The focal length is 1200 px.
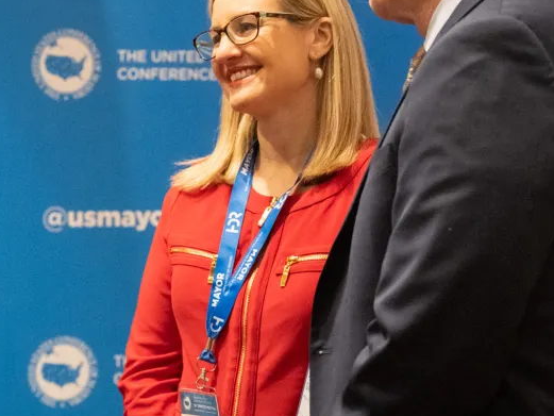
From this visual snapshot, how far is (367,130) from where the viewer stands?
2.43 meters

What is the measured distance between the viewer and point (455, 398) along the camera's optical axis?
158 centimetres

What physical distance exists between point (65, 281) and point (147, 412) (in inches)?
56.2

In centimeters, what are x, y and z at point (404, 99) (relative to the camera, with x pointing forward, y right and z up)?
(169, 17, 15)

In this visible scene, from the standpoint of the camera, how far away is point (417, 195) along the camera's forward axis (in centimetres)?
157

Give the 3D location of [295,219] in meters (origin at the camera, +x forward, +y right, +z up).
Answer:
(2.26, 0.03, -0.02)

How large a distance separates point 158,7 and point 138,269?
844mm

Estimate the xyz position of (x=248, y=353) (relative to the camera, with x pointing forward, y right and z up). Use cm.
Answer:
(221, -5, -27)

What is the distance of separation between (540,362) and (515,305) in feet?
0.34

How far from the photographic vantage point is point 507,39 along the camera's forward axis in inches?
62.3

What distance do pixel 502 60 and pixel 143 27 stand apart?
7.74 feet

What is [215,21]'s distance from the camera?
245cm

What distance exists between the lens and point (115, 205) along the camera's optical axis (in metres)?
3.79

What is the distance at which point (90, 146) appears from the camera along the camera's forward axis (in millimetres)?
3771

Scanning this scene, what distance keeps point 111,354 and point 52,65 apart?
0.94m

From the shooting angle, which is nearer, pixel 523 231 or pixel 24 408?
pixel 523 231

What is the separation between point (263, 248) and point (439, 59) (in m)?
0.73

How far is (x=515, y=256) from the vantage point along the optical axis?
155cm

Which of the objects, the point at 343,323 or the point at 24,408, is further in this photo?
the point at 24,408

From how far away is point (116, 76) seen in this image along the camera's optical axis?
378 centimetres

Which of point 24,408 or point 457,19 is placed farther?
point 24,408
